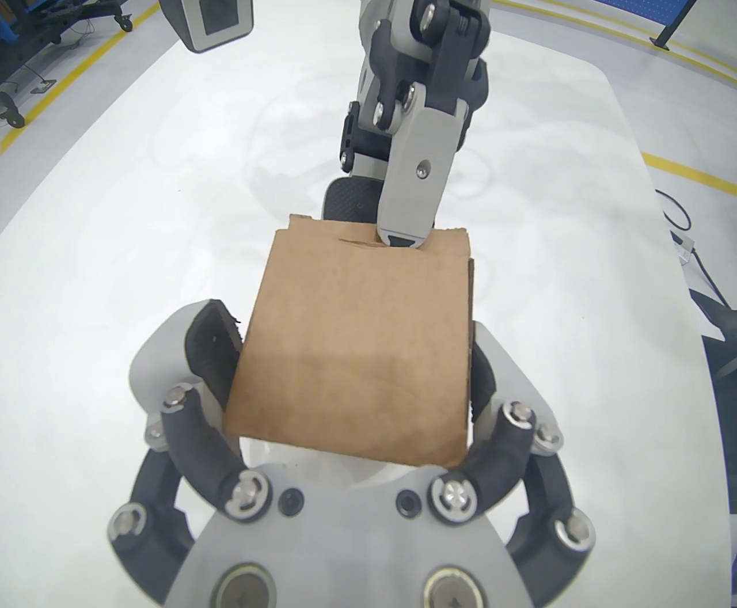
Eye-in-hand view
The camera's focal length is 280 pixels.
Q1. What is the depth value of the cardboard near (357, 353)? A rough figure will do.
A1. 4 in

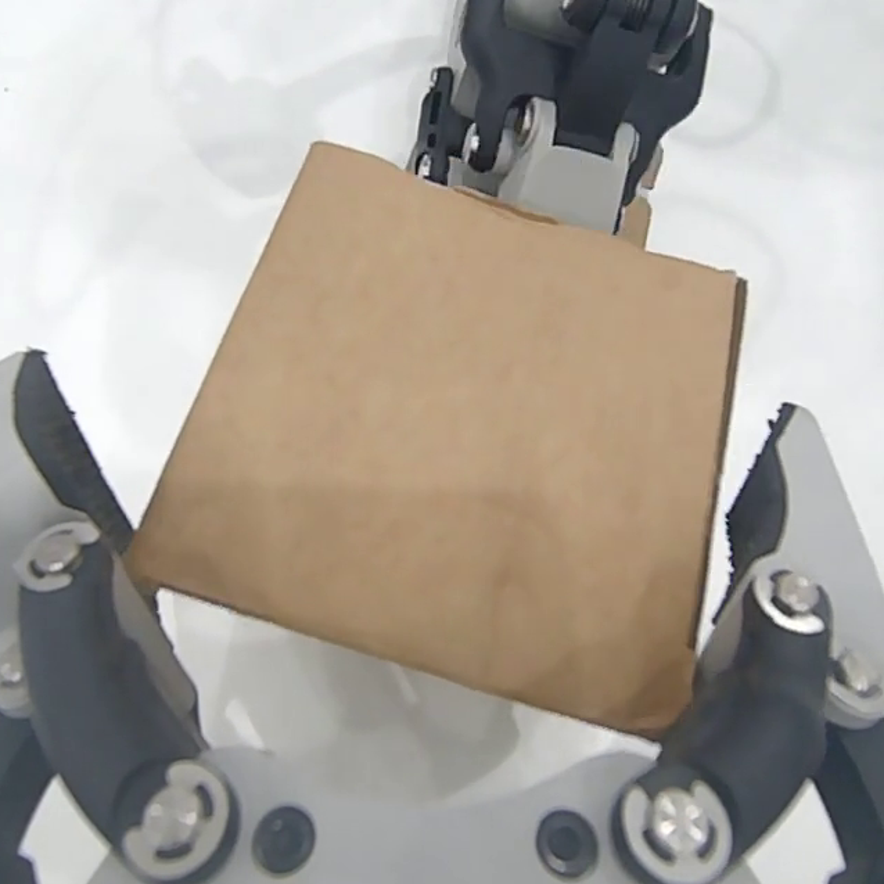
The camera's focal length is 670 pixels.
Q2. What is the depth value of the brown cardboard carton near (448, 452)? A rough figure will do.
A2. 4 in

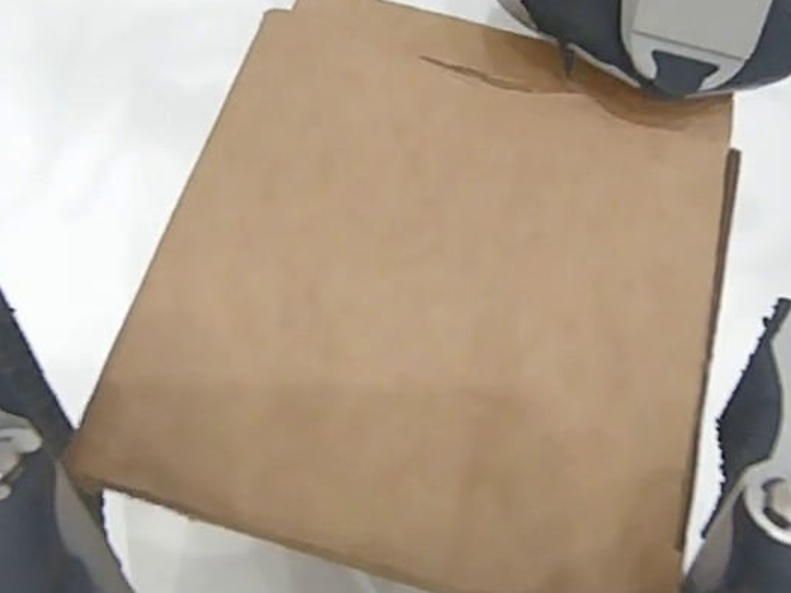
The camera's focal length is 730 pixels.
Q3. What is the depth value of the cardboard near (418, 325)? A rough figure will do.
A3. 4 in

